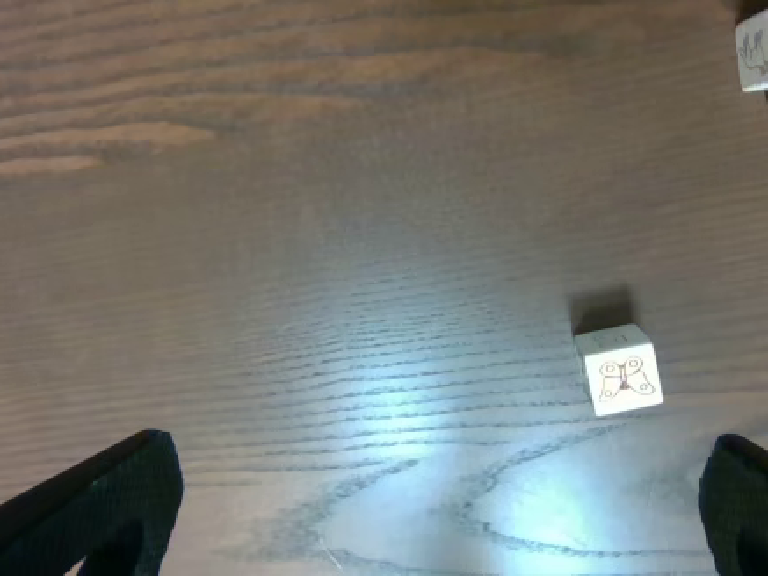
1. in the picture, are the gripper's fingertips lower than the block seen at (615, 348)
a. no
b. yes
b
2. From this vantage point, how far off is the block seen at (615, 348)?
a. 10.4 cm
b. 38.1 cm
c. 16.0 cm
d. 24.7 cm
d
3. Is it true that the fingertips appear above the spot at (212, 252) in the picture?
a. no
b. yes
a
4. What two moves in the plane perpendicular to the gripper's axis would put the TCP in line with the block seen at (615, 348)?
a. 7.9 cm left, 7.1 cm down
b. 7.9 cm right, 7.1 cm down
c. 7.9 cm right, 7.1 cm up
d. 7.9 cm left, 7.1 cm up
b
